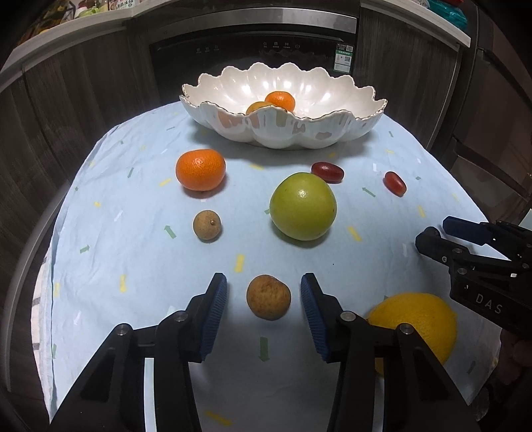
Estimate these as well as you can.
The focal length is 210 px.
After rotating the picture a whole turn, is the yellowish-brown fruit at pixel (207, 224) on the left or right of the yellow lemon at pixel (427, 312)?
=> Left
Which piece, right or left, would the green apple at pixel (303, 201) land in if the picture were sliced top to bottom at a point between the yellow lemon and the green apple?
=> Left
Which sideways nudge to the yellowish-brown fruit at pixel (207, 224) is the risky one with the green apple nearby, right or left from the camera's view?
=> Right
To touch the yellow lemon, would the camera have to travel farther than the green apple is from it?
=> No
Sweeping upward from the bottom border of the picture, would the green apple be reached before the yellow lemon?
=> No
